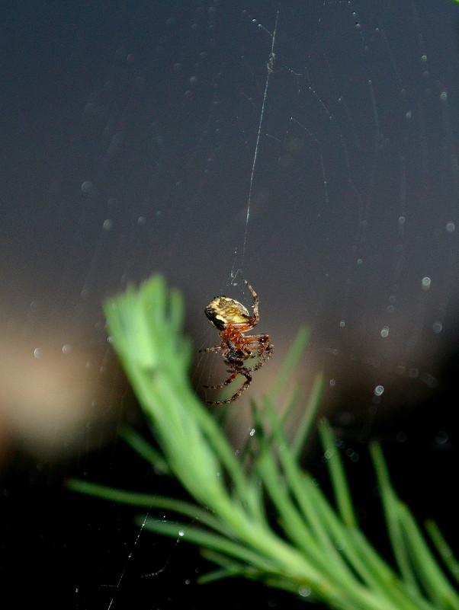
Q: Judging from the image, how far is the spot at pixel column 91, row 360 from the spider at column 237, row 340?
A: 0.018 m
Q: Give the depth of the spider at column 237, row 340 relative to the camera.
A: 0.098 m
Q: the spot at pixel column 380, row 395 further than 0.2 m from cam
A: no
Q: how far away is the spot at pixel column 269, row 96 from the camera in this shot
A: 0.090 m
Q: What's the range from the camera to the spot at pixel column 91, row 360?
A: 0.093 m
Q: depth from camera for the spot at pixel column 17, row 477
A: 0.089 m
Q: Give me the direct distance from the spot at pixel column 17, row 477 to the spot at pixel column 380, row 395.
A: 0.046 m
